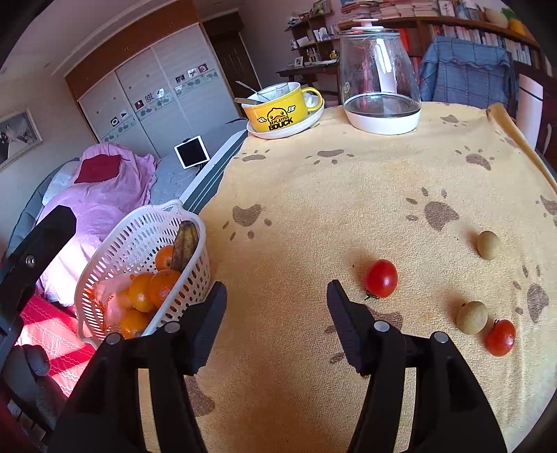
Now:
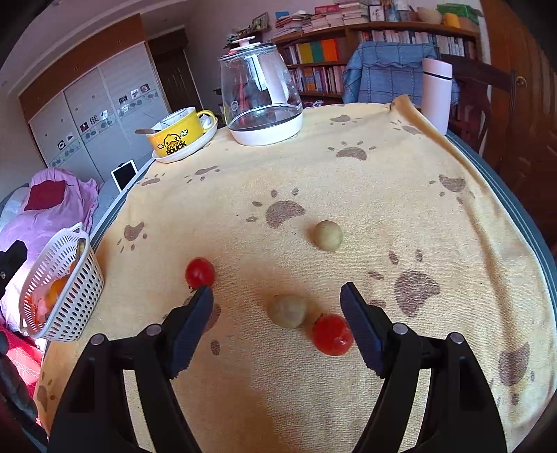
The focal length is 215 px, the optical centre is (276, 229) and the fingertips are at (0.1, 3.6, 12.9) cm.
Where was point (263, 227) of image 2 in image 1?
[427, 228]
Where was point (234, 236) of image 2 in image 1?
[399, 235]
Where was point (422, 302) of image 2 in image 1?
[540, 311]
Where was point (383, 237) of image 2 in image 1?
[518, 251]
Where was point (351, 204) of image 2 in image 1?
[491, 215]
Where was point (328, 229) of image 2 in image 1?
[492, 239]
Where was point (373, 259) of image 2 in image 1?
[514, 271]
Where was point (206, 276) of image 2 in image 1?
[393, 281]
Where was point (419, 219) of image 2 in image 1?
[535, 237]
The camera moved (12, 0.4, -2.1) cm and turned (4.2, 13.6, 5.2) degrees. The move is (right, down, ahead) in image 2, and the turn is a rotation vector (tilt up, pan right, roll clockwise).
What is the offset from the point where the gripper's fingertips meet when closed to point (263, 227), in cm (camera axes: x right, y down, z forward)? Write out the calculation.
Same point in image 1: (427, 228)
Lens distortion: too large to triangulate
Depth by eye: about 23.0 cm
Right of the camera = (x - centre x) * depth / focal length = (263 - 276) * 23.0 / 215 = -1.4 cm
Down from the camera = (y - centre y) * depth / focal length = (227 - 229) * 23.0 / 215 = -0.2 cm
From the fingertips = (right, down, depth) - fingertips = (-1.4, -0.2, 23.0) - (0.1, 3.6, 12.9) = (-1.5, -3.8, 10.1) cm
Between the fingers? no
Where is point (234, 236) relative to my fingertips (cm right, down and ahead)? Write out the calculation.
Same point in image 1: (399, 235)
Lens distortion: too large to triangulate
Depth by eye: about 23.0 cm
Right of the camera = (x - centre x) * depth / focal length = (234 - 276) * 23.0 / 215 = -4.5 cm
Down from the camera = (y - centre y) * depth / focal length = (236 - 229) * 23.0 / 215 = 0.7 cm
From the fingertips = (right, down, depth) - fingertips = (-4.5, 0.7, 23.0) - (0.1, 3.6, 12.9) = (-4.6, -2.9, 10.1) cm
Between the fingers? no
